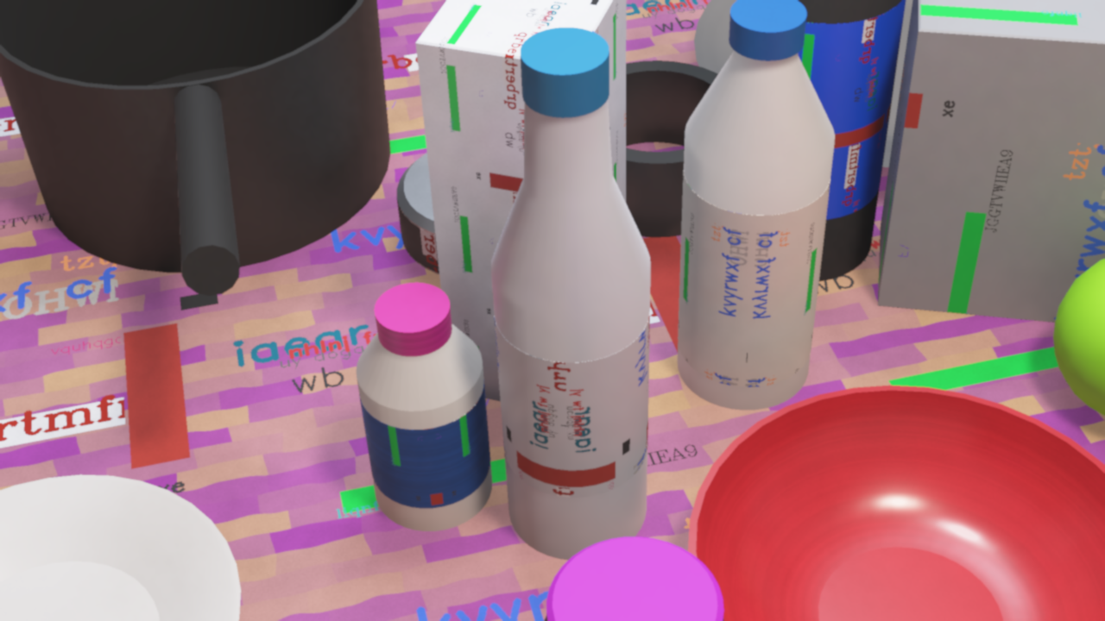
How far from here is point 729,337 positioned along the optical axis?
678 millimetres

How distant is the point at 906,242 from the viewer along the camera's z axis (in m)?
0.728

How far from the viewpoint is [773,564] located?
0.626 meters

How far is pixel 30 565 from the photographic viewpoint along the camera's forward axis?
64.4 cm

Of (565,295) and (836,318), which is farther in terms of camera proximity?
(836,318)

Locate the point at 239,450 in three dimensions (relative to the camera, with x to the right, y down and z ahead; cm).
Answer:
(-14.3, 6.4, 69.6)

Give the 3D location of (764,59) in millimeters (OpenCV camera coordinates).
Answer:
(83, -98, 599)

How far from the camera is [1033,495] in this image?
0.632 meters

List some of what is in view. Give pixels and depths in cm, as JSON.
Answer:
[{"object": "pot", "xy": [268, 113], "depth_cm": 74.2}]

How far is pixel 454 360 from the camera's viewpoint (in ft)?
2.009

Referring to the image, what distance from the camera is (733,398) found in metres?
0.702

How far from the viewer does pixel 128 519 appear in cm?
65.0

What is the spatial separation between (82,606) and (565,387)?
0.738ft

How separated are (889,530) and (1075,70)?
21.1 centimetres

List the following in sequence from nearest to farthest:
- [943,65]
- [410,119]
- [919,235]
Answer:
[943,65], [919,235], [410,119]

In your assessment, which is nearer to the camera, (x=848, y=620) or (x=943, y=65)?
(x=848, y=620)

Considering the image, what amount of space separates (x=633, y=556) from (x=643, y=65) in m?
0.408

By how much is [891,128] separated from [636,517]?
1.082 ft
